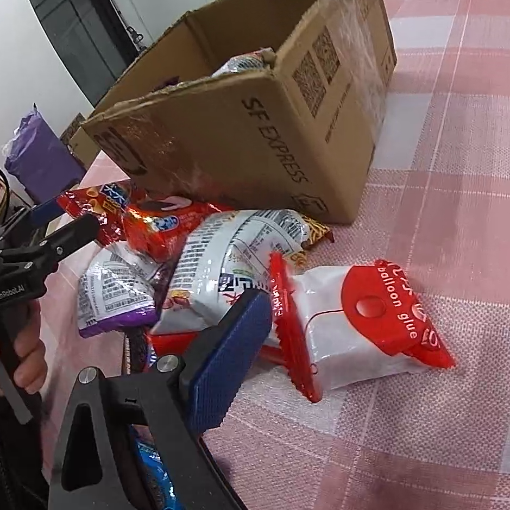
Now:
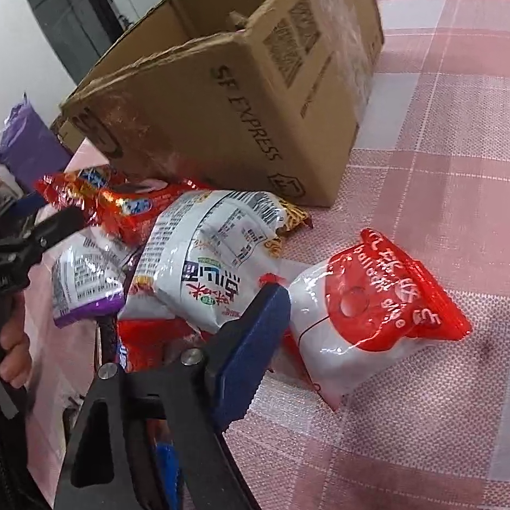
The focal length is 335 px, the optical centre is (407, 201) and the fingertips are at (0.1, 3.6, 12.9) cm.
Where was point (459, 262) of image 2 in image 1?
[472, 274]
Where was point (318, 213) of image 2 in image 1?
[339, 229]
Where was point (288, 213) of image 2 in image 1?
[311, 228]
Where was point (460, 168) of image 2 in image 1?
[471, 186]
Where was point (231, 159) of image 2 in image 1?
[255, 181]
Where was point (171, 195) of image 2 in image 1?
[196, 212]
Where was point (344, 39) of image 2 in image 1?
[361, 66]
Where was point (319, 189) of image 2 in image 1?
[340, 207]
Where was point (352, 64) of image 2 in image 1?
[368, 89]
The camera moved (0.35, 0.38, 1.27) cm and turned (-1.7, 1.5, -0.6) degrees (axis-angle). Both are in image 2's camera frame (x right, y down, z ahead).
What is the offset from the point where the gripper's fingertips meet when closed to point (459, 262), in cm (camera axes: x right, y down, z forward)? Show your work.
In image 1: (472, 274)
Lens distortion: small
With the camera's turn undone = (472, 274) rotated by (1.7, -1.5, 0.6) degrees = (462, 264)
Parallax in x = 462 - 459 = 3 px, too small to triangulate
Depth ≈ 13.8 cm
Right of the camera = (x - centre x) · depth / focal length = (459 - 407) · 13.8 / 335 = 2.1 cm
Down from the camera = (y - centre y) · depth / focal length = (262 - 201) · 13.8 / 335 = 2.5 cm
From the fingertips = (right, down, depth) - fingertips = (2.1, 2.5, 13.8) - (0.1, 3.6, 12.9) = (2.0, -1.1, 0.9) cm
Would closing now pinch that exact spot? maybe
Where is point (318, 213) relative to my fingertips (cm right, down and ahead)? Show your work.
In image 1: (339, 229)
Lens distortion: too large to triangulate
Depth ≈ 16.2 cm
Right of the camera = (x - centre x) · depth / focal length = (318 - 407) · 16.2 / 335 = -4.3 cm
Down from the camera = (y - centre y) · depth / focal length = (213 - 201) · 16.2 / 335 = 0.6 cm
From the fingertips = (right, down, depth) - fingertips = (-4.3, 0.6, 16.2) - (0.1, 3.6, 12.9) = (-4.4, -3.0, 3.3) cm
Would closing now pinch that exact spot? no
